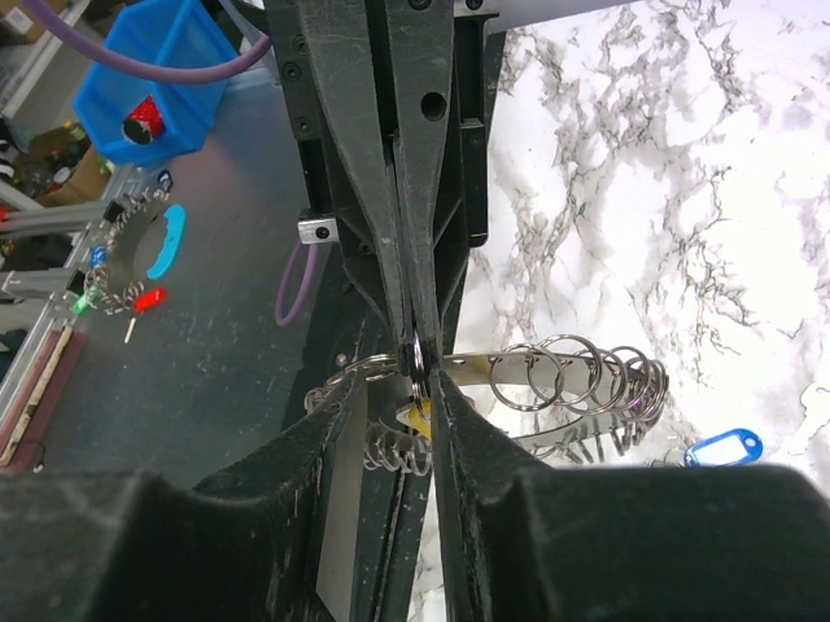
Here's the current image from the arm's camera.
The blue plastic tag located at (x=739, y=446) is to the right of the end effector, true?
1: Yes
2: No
1

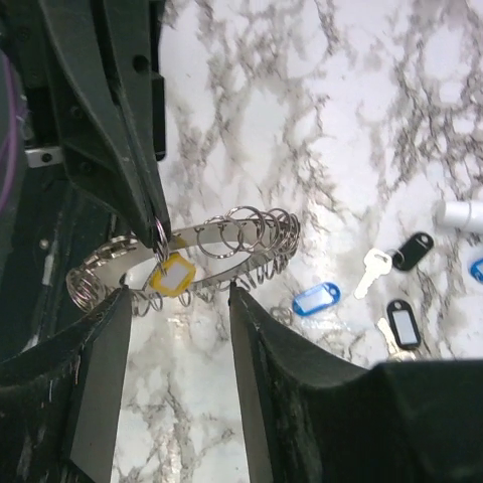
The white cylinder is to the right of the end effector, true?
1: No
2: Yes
2

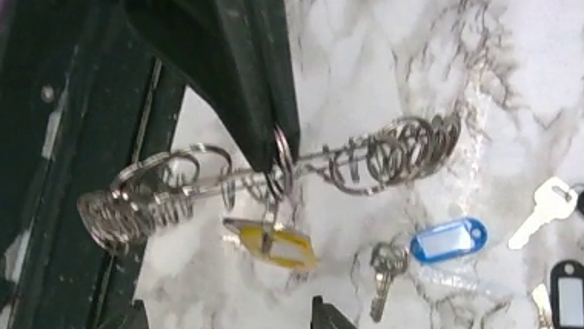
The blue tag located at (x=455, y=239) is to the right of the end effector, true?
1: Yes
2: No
1

